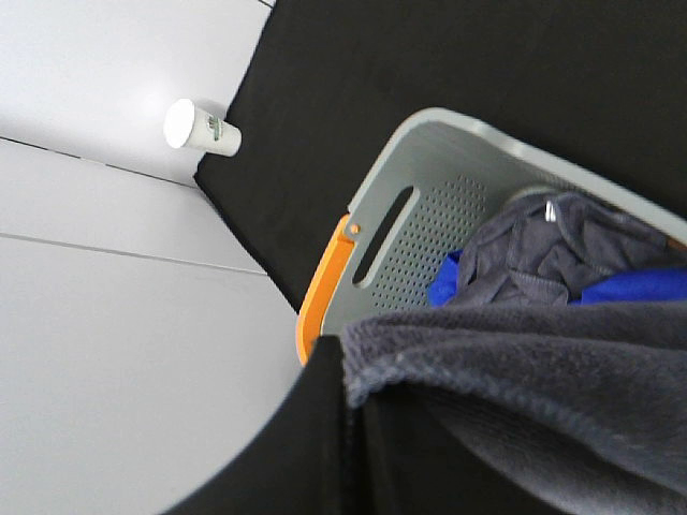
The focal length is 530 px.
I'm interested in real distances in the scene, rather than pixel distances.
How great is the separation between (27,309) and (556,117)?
1.881 feet

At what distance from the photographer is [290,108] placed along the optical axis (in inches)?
36.87

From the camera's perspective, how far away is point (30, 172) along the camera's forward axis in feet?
2.706

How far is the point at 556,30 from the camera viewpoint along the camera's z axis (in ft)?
1.920

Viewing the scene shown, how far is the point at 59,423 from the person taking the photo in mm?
422

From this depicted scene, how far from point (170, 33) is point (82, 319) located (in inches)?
23.73

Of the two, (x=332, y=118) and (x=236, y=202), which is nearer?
(x=332, y=118)

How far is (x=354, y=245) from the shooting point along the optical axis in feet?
1.577

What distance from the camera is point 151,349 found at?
56.0 cm

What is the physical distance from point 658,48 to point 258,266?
64.1 cm

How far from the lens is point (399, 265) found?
522mm

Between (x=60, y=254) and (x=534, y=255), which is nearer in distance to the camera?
(x=534, y=255)

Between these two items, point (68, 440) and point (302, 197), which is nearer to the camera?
point (68, 440)

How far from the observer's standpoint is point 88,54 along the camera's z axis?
90.8cm

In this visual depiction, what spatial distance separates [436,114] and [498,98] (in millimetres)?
232

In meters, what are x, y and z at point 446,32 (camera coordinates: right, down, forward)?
(0.137, -0.264, 0.699)

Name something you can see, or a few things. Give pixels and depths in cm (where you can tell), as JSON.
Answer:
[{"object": "dark grey cloth", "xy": [547, 252], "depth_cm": 46.8}, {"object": "white cylinder", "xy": [199, 126], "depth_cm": 96.9}, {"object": "towel", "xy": [537, 376]}, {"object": "grey perforated basket", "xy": [429, 215], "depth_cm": 51.4}, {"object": "blue cloth", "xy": [633, 283], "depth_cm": 41.9}]

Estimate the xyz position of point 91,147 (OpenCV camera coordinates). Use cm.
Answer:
(-46.7, -16.2, 99.7)
